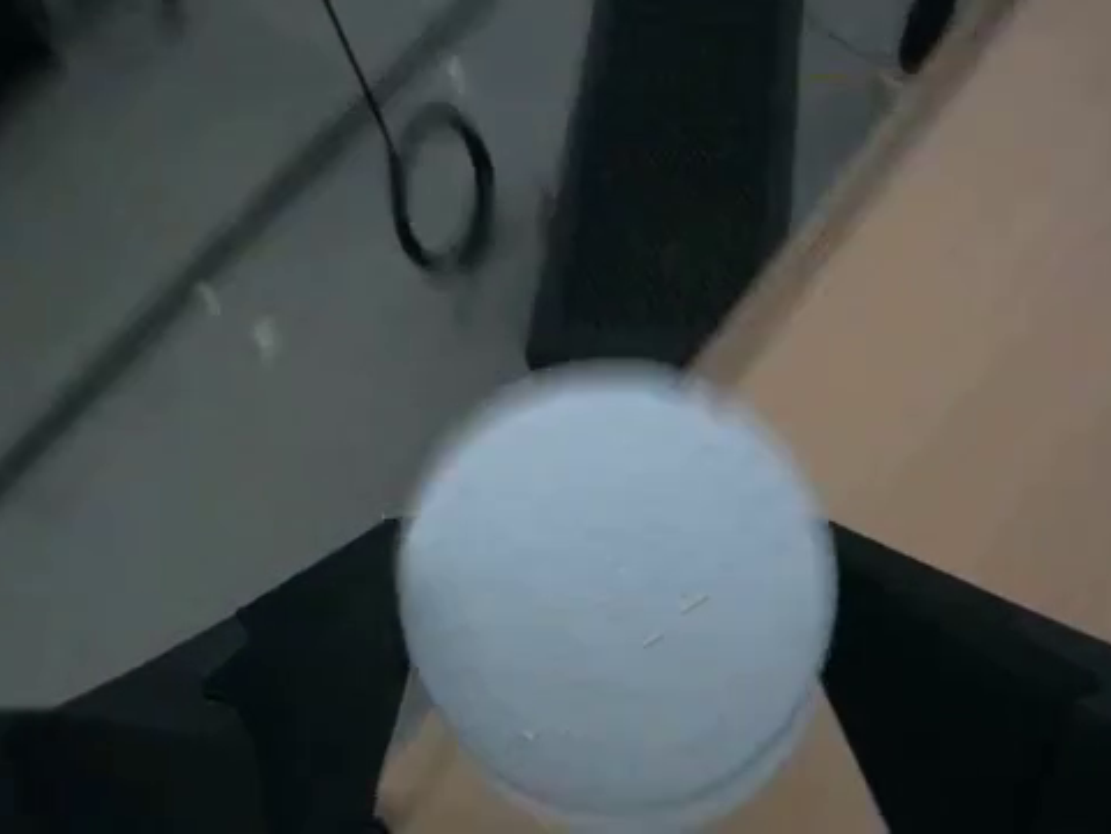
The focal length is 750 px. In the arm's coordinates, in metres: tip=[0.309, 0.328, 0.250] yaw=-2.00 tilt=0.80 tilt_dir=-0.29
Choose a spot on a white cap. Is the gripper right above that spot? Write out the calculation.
White cap: at (487, 719)
Where the gripper would land: (607, 556)
Error right in the image ≈ -0.013 m
Error up in the image ≈ -0.024 m
Image right, in the arm's axes = (cos(yaw), sin(yaw)) = (cos(-2.00), sin(-2.00)) = (-0.416, -0.909)
Image up, in the arm's axes = (-sin(yaw), cos(yaw)) = (0.909, -0.416)
Move = error right · image right + error up · image up = -0.013 · (-0.416, -0.909) + (-0.024) · (0.909, -0.416) = (-0.016, 0.022) m
Goal = tip + move = (0.309, 0.328) + (-0.016, 0.022) = (0.293, 0.350) m
Distance to move = √((-0.016)² + 0.022²) = 0.027 m
Lined up (within 0.02 m)? 0.027 ≥ 0.02, so no
